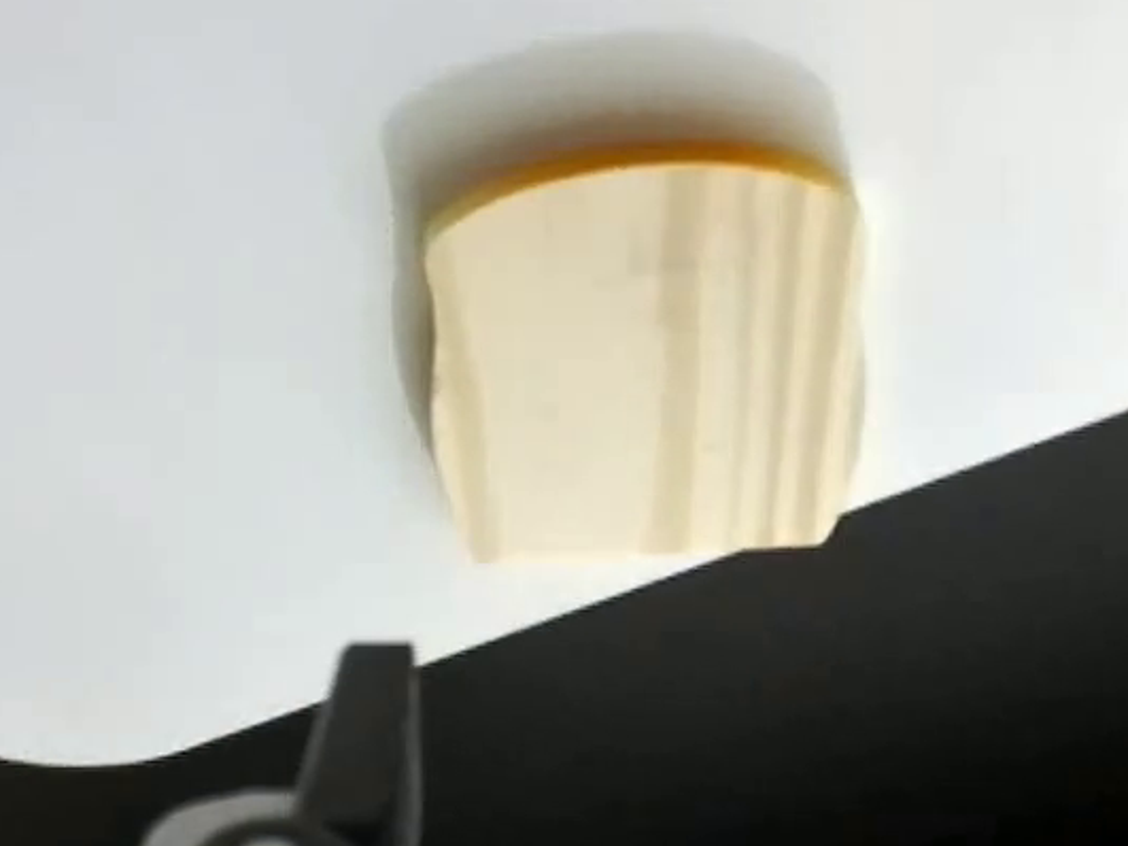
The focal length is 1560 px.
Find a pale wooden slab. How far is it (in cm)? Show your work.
Pixel: (642, 283)
Edge pixels: (434, 366), (858, 347)
Size in the image = √((858 − 434)² + (366 − 347)²) = 424 px
Physical size ≈ 6.3 cm
Distance = focal length × physical size / size in the image = 1560 × 6.3 / 424 = 23.2 cm
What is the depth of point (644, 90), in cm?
20.6
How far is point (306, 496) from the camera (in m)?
0.25
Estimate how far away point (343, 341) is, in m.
0.23
